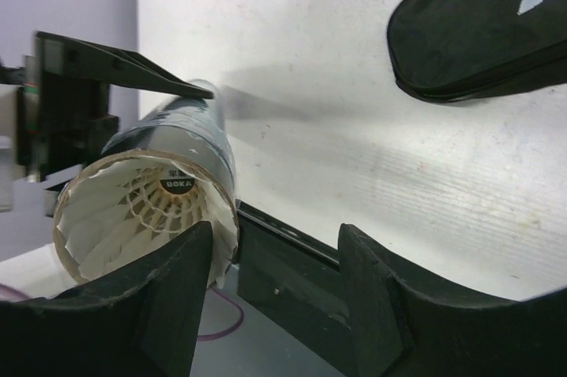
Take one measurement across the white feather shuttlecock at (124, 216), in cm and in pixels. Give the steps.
Real span ≈ 6.6 cm
Opposite edges: (55, 215), (235, 219)
Apparent span = √((235 - 55)² + (219 - 215)²) = 180 px
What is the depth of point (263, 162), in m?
0.472
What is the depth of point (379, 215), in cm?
36.3
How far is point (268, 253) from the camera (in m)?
0.493
